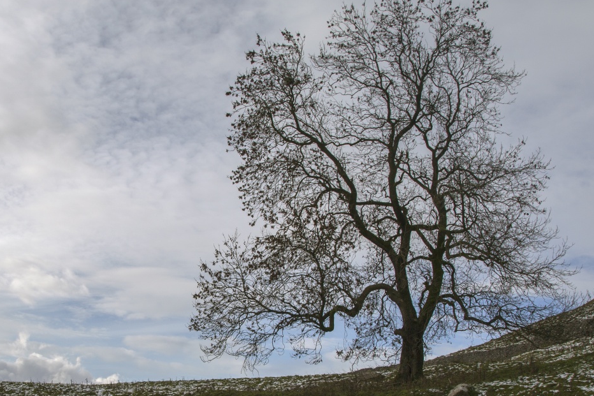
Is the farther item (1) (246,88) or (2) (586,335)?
(2) (586,335)

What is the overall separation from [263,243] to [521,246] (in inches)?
250

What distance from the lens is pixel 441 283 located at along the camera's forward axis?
16550 millimetres

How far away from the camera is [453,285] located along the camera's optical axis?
16058 millimetres

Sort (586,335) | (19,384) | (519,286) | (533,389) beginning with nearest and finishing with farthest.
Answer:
(533,389)
(519,286)
(19,384)
(586,335)

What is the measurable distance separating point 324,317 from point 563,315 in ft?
18.9

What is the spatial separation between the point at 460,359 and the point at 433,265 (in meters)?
9.51

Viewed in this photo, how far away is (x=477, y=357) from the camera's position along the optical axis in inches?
993

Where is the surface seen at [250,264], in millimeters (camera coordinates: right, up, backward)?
(-1276, -1795, -15092)

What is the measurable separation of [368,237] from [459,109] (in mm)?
4259

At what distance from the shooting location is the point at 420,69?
1744 centimetres

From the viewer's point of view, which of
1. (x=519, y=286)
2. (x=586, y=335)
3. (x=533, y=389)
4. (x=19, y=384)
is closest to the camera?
(x=533, y=389)

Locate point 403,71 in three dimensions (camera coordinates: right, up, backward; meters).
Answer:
(2.75, 3.37, -17.34)

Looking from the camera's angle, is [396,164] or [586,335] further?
[586,335]

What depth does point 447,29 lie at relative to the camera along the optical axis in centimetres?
1728

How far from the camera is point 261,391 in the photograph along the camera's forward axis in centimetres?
1628

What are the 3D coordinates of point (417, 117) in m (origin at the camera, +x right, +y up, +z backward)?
(3.14, 2.11, -17.29)

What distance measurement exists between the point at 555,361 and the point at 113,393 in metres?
12.7

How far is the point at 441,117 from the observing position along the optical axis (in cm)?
1733

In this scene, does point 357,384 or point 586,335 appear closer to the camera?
point 357,384

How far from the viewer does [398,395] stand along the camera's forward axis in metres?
13.8

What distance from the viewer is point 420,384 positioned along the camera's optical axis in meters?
15.1

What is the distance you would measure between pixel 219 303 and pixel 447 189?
22.1 ft
